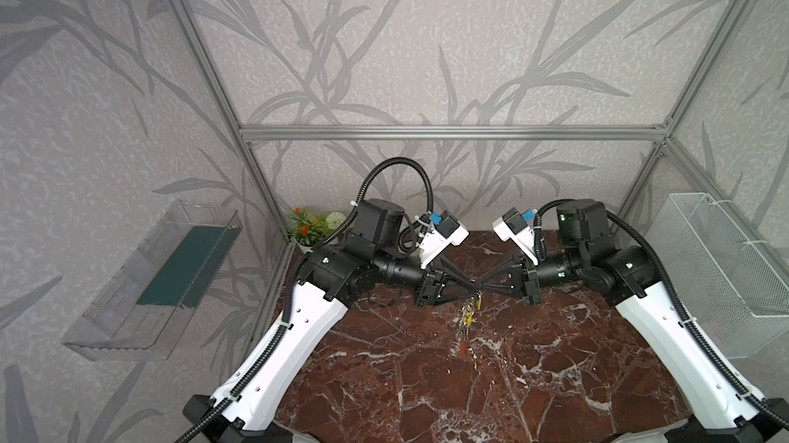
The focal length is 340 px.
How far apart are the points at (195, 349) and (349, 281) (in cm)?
62.2
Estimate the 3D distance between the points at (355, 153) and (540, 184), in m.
0.597
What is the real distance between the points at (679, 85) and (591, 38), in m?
0.277
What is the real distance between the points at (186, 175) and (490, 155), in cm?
79.3
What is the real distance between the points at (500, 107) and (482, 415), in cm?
80.2
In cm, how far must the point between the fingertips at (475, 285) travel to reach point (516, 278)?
7.0
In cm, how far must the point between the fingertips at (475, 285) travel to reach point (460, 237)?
10.4
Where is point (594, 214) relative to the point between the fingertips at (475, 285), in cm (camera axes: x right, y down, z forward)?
15.9, -10.9, -9.5
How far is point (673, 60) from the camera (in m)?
0.840
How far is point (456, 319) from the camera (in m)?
1.009
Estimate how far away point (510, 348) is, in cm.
95.1
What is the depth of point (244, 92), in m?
0.889
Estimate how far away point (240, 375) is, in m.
0.413
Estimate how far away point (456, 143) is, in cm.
101.4
